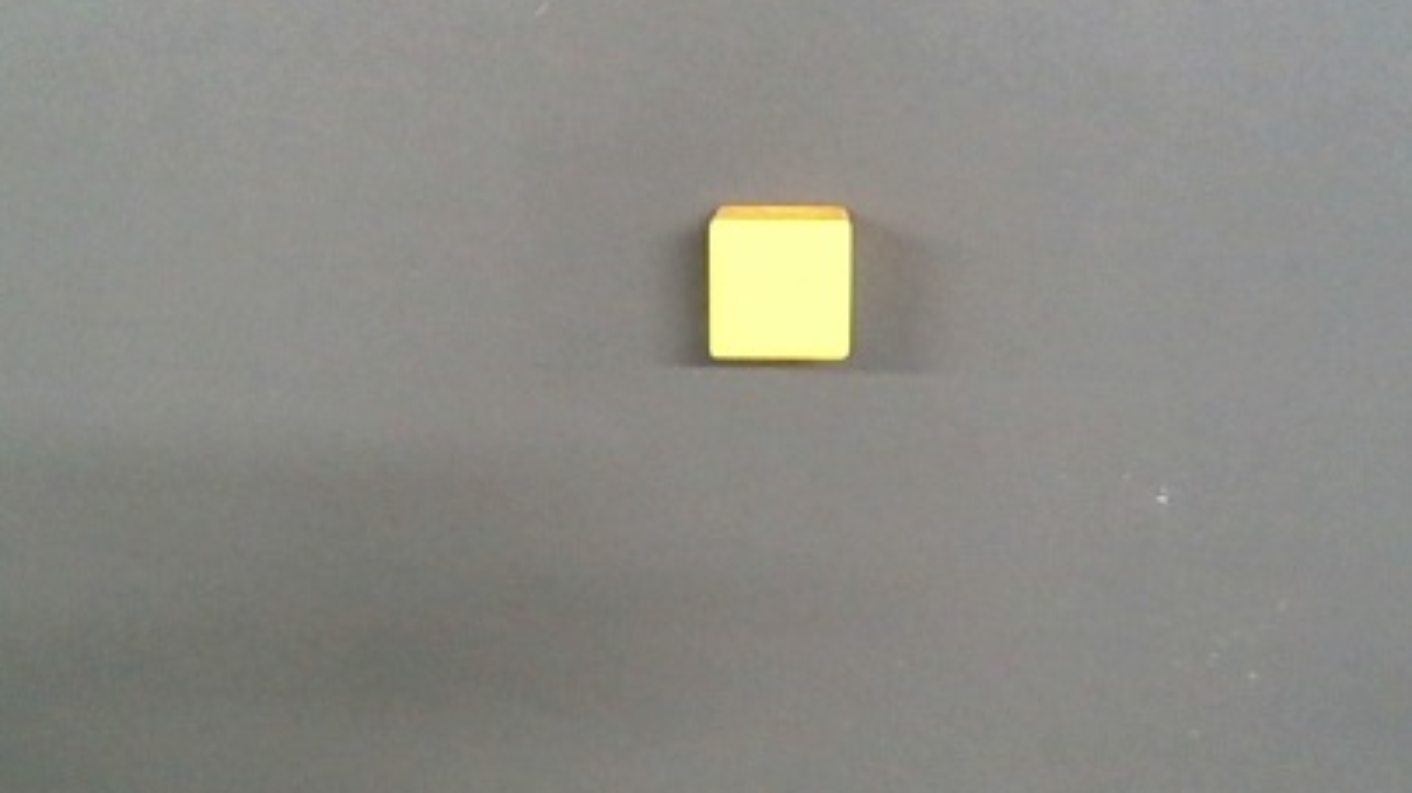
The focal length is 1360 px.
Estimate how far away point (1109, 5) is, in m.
0.503
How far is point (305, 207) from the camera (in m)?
0.533
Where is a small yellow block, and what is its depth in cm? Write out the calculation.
Location: (777, 256)
Endpoints: (781, 207), (781, 358)
Span in pixels = 358 - 207 = 151 px
Physical span: about 5.4 cm
Depth = focal length * physical span / span in pixels = 1360 * 5.4 / 151 = 48.6 cm
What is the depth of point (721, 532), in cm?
55.5
